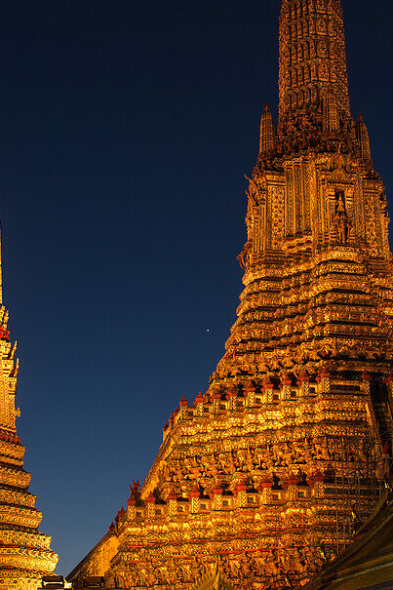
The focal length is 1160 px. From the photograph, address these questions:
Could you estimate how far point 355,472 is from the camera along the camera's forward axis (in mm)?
51224

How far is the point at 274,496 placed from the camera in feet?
169

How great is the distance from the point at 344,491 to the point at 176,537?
8.49 meters

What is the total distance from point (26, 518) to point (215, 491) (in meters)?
14.0

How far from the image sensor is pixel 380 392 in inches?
2274

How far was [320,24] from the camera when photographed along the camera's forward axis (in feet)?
245

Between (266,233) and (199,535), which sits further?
(266,233)

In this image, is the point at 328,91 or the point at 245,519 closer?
the point at 245,519

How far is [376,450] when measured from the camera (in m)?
53.5

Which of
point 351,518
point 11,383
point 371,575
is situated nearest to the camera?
point 371,575

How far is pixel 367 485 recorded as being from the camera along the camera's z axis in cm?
5170

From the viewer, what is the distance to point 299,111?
7313cm

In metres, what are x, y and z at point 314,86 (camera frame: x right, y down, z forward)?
(7.41, -13.10, 73.29)

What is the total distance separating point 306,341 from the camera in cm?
6180

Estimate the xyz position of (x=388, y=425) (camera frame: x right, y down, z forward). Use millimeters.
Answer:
(9096, 6191, 55136)

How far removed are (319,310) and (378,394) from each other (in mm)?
6571

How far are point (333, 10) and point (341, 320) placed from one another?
24.2 meters

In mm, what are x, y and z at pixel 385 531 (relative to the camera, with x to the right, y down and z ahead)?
(5090, 6351, 31289)

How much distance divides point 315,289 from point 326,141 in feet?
35.5

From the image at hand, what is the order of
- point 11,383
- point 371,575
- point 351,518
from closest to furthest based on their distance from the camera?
1. point 371,575
2. point 351,518
3. point 11,383

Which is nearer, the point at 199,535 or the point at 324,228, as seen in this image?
the point at 199,535

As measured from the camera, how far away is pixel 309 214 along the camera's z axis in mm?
69671

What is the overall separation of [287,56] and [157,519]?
110 feet
